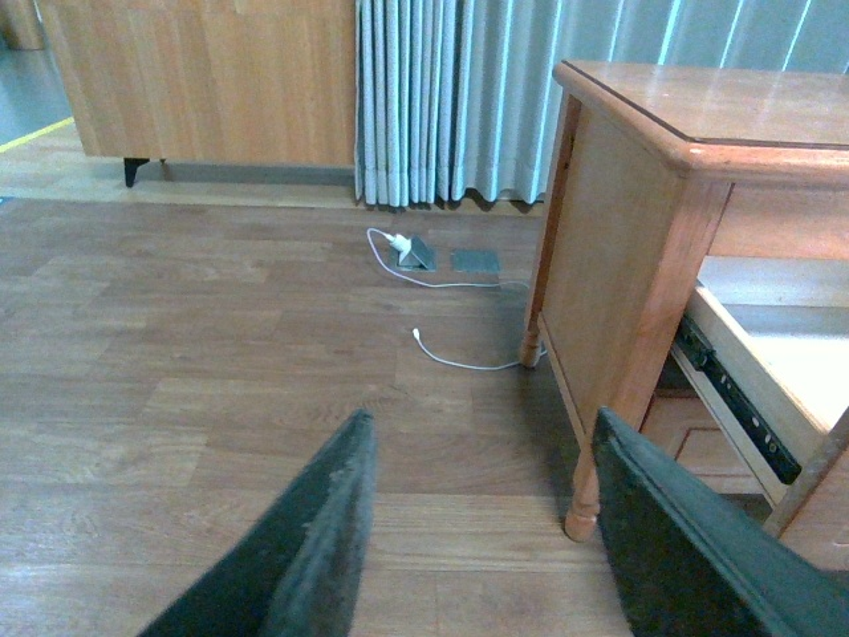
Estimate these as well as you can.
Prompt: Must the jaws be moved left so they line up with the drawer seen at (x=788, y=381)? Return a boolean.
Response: false

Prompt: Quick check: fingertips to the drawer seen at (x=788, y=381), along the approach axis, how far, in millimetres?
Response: 213 millimetres

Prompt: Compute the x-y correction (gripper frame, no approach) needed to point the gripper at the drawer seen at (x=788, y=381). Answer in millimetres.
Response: right: 240 millimetres, then down: 142 millimetres

